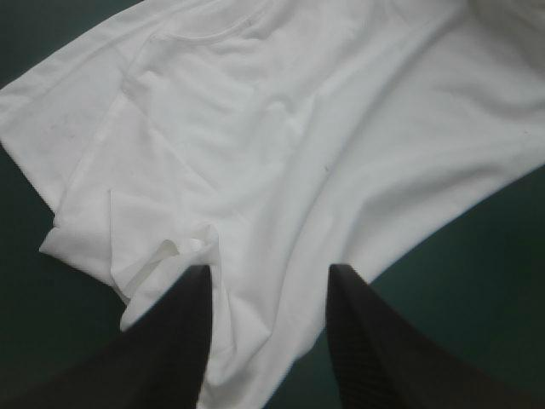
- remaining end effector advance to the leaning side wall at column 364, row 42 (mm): not in view
